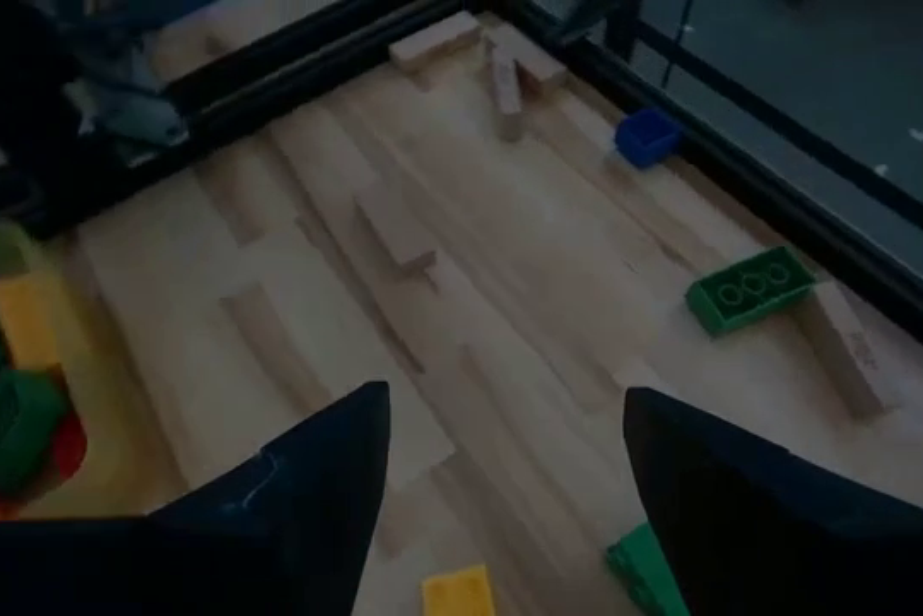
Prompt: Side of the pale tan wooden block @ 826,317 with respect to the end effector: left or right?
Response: Right!

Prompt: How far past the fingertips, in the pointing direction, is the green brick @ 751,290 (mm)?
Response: About 217 millimeters along the axis.

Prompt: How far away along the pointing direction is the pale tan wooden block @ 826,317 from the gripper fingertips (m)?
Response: 0.192 meters.

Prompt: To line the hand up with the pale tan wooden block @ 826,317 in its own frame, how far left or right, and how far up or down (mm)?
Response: Move the gripper 192 millimeters right and 56 millimeters down.

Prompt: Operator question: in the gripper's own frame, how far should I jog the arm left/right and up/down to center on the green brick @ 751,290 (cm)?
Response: To center the green brick @ 751,290 on the tool axis, the gripper moves 16.1 centimeters right and 4.8 centimeters down.

